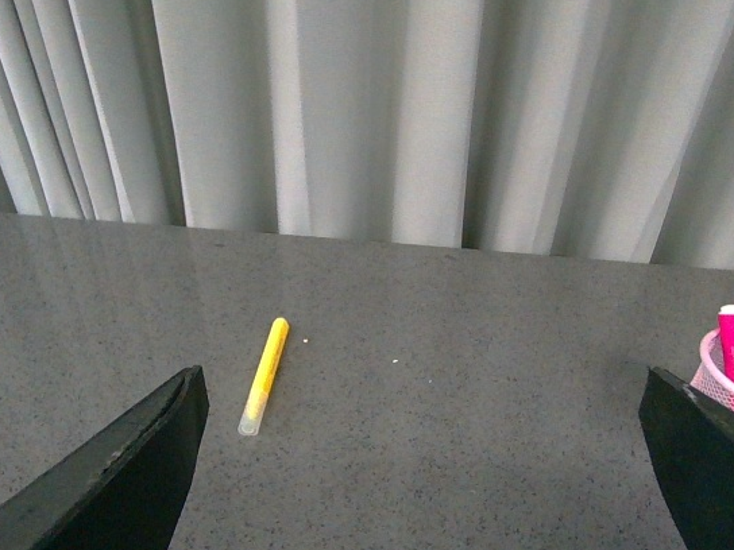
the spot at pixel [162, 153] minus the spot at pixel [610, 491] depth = 31.5 cm.
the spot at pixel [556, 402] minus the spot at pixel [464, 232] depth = -25.2 cm.
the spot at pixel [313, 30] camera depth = 54.7 cm.
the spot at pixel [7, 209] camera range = 73.5 cm.
